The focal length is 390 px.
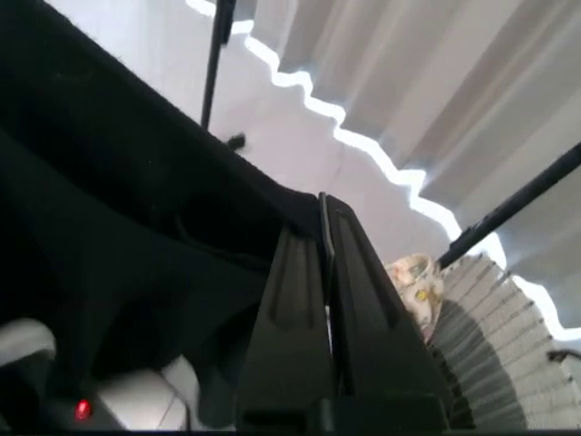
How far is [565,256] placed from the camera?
1155mm

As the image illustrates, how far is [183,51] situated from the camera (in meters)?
1.516

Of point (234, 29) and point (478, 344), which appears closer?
point (478, 344)

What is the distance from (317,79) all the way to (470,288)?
3.102ft

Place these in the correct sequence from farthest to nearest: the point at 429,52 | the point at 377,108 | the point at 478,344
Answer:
the point at 377,108 > the point at 429,52 > the point at 478,344

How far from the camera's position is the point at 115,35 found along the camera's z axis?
1470 millimetres

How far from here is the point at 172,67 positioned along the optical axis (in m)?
1.461

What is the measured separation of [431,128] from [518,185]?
1.011 ft

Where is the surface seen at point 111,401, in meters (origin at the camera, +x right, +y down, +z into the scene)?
(-0.298, 0.306, 0.641)

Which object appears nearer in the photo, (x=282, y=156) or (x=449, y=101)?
(x=449, y=101)

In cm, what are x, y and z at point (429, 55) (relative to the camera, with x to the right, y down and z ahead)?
(40.4, -47.6, 113.6)

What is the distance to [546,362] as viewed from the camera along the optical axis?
722 mm

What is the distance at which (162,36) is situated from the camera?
1526 millimetres

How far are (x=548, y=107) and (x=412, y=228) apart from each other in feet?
1.802

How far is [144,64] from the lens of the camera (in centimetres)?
143.4

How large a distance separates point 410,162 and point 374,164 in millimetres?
148

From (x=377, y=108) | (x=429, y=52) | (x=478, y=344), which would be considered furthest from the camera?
(x=377, y=108)

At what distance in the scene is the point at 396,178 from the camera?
144.3 centimetres

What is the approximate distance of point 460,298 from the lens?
894mm

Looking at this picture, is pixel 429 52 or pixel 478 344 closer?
pixel 478 344

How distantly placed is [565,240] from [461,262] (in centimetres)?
57.3

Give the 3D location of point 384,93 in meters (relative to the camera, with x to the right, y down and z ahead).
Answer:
(0.312, -0.415, 1.303)

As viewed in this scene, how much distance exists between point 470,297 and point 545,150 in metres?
0.485
